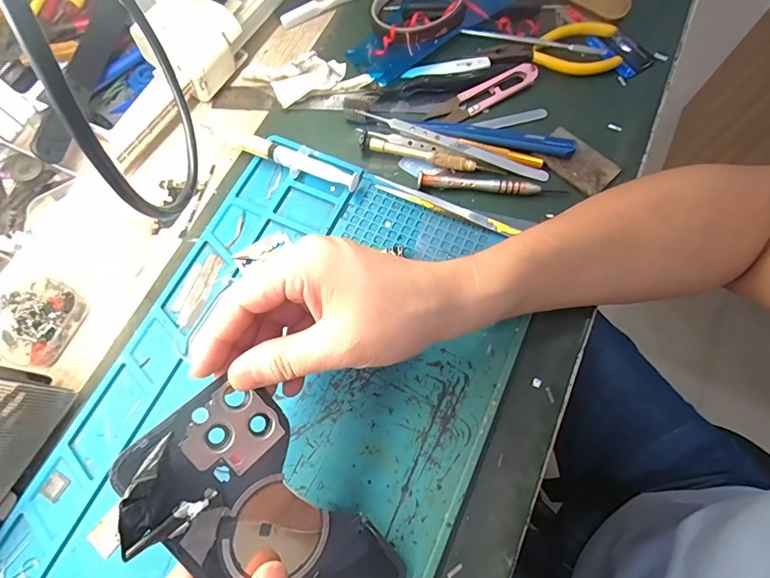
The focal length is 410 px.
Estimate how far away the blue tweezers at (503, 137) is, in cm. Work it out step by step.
Opposite edges: (411, 123), (577, 147)
Actual size across the view: about 13.4 cm
Size in the image = sqrt((577 - 411)^2 + (147 - 123)^2) = 168 px
Depth = focal length * actual size / size in the image = 410 * 13.4 / 168 = 32.7 cm
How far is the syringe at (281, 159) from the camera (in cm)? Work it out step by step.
Opposite edges: (200, 125), (358, 184)
Actual size across the view: about 13.6 cm
Size in the image = sqrt((358 - 200)^2 + (184 - 125)^2) = 169 px
Depth = focal length * actual size / size in the image = 410 * 13.6 / 169 = 33.0 cm
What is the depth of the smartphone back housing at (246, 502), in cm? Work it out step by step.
Opposite edges: (121, 558), (401, 560)
Actual size across the view: about 14.1 cm
Size in the image = sqrt((401 - 121)^2 + (560 - 558)^2) = 280 px
Depth = focal length * actual size / size in the image = 410 * 14.1 / 280 = 20.6 cm
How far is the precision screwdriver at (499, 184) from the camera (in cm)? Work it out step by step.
Opposite edges: (417, 181), (563, 191)
Actual size across the view: about 11.3 cm
Size in the image = sqrt((563 - 417)^2 + (191 - 181)^2) = 146 px
Depth = focal length * actual size / size in the image = 410 * 11.3 / 146 = 31.7 cm
